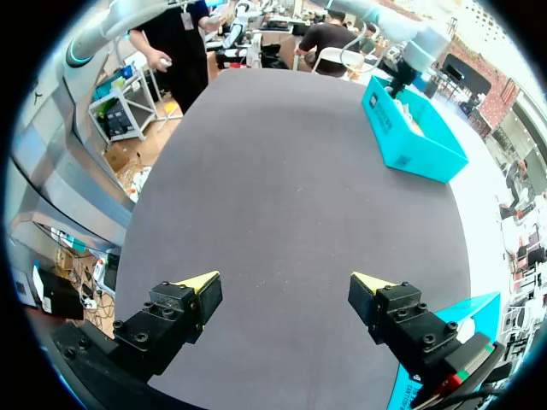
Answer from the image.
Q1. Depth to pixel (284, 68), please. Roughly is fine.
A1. 68 in.

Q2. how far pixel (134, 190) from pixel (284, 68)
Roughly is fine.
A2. 82 in.

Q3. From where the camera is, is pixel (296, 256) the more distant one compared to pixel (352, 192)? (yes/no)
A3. No.

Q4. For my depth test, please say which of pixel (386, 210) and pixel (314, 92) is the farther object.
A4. Pixel (314, 92).

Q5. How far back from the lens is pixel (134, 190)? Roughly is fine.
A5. 29 in.

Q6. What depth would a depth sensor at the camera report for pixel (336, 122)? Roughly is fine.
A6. 20 in.

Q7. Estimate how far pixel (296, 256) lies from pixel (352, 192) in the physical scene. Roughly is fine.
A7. 8 in.

